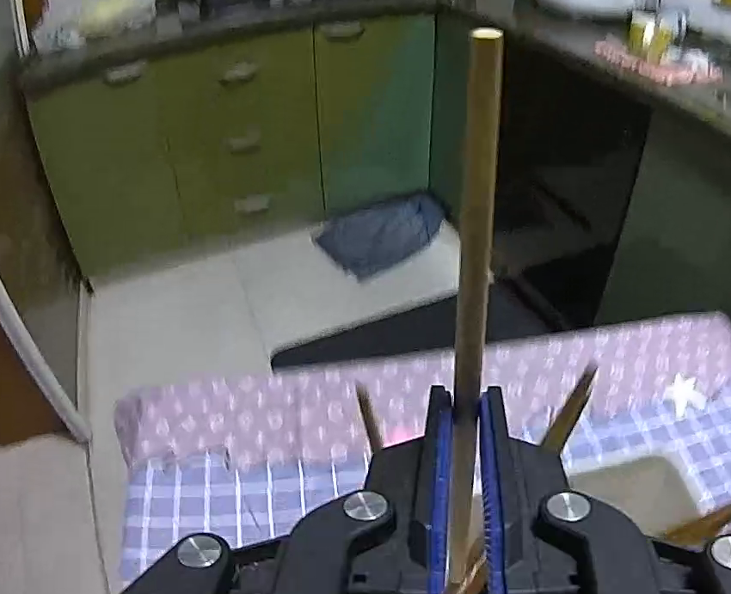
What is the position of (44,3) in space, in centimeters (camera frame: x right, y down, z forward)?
(-117.8, -97.3, 138.2)

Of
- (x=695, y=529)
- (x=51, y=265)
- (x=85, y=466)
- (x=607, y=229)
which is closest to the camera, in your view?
(x=695, y=529)

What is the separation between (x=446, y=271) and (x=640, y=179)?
850 mm

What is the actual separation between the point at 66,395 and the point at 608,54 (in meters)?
1.512

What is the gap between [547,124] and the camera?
3.870ft

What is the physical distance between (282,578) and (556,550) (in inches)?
1.64

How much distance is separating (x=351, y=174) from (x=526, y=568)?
180.2 centimetres

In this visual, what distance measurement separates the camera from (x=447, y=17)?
4.739 ft

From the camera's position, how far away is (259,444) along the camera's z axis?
1.396ft

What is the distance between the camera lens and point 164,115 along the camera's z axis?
1.412 metres

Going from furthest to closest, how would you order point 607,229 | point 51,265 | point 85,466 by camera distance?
1. point 51,265
2. point 85,466
3. point 607,229

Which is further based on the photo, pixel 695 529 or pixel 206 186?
pixel 206 186

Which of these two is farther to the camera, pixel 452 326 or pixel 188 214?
pixel 188 214

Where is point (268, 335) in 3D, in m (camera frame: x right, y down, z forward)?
(-0.289, 0.114, 1.554)

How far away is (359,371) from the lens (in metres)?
0.476

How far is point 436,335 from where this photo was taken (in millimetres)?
1507

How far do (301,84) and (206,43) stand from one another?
0.328 meters

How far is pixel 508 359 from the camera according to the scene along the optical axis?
47.5 cm

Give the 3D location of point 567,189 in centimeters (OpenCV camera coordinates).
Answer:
(48.4, -26.2, 119.6)

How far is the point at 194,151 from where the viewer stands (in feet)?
5.004

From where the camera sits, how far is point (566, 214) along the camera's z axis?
4.049ft

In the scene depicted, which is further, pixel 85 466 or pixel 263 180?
pixel 263 180

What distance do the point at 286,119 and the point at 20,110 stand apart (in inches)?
33.04
